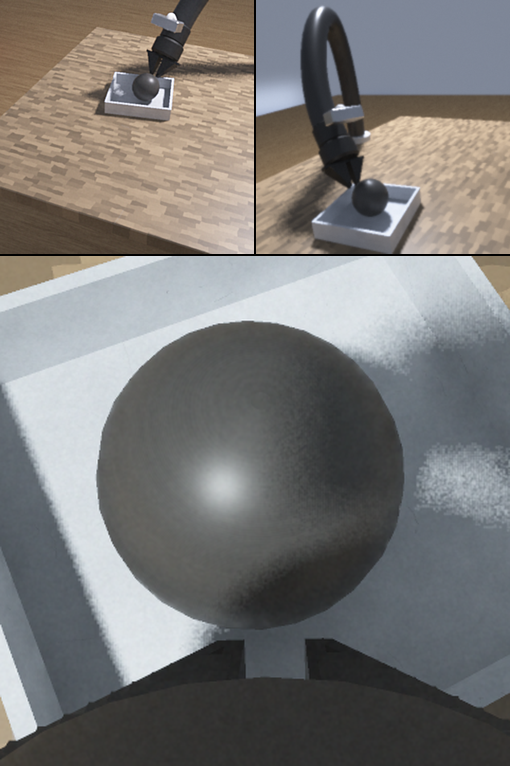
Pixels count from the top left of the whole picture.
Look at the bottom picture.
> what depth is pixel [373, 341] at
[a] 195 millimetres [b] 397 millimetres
a
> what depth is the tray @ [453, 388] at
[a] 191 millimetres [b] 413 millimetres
a
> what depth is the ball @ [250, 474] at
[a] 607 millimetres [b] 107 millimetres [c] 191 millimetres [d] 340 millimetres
b
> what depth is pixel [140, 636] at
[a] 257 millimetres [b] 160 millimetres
b
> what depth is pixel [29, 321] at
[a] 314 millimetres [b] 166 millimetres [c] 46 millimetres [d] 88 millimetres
b
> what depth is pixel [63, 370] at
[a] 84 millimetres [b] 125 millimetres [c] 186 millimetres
c
